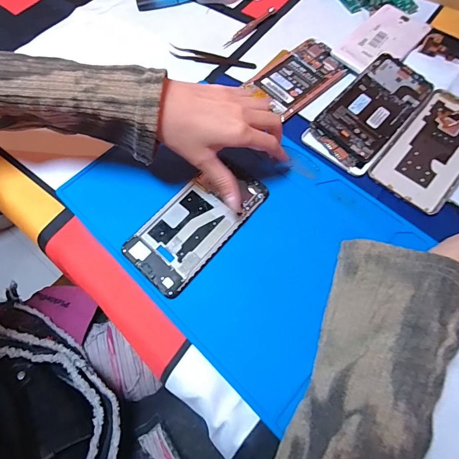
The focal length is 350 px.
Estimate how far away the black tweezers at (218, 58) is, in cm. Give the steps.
Edges: (173, 49), (255, 68)
Real size across the view ~ 11.3 cm
Size in pixels = sqrt((255 - 173)**2 + (68 - 49)**2) = 84 px
Distance = focal length * real size / size in pixels = 350 * 11.3 / 84 = 47.1 cm
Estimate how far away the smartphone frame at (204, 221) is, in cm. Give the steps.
Edges: (246, 173), (144, 276)
Real size across the view ~ 14.5 cm
Size in pixels = sqrt((246 - 144)**2 + (276 - 173)**2) = 145 px
Distance = focal length * real size / size in pixels = 350 * 14.5 / 145 = 35.0 cm
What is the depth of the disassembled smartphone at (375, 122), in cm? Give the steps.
Edges: (407, 66), (328, 160)
Real size across the view ~ 14.3 cm
Size in pixels = sqrt((407 - 328)**2 + (160 - 66)**2) = 123 px
Distance = focal length * real size / size in pixels = 350 * 14.3 / 123 = 40.7 cm
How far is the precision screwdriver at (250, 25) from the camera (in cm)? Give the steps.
Edges: (224, 48), (274, 8)
Real size across the view ~ 9.1 cm
Size in pixels = sqrt((274 - 224)**2 + (48 - 8)**2) = 64 px
Distance = focal length * real size / size in pixels = 350 * 9.1 / 64 = 49.8 cm
